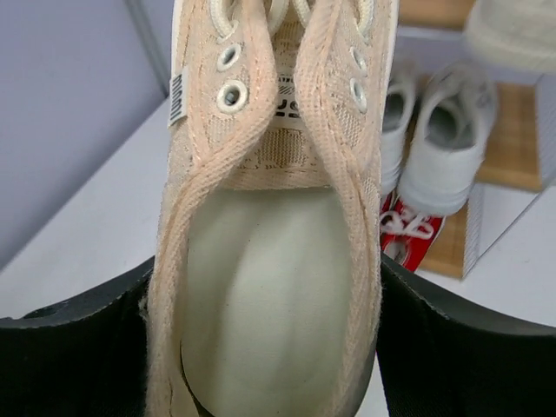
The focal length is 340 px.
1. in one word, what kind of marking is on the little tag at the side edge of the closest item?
stripes
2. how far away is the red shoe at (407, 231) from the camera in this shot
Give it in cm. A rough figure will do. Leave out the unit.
55
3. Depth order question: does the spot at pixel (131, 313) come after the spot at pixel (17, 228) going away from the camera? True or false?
false
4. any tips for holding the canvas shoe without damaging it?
grip gently, don't crush the sides
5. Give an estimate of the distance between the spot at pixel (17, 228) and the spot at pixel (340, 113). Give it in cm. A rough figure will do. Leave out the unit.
82
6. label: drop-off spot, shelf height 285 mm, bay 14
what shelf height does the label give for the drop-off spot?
the label gives a shelf height of 285 mm.
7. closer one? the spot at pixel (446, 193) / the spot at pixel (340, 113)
spot at pixel (340, 113)
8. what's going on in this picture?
a gripper is holding a pale canvas shoe up close, with more shoes on a wooden rack behind it.
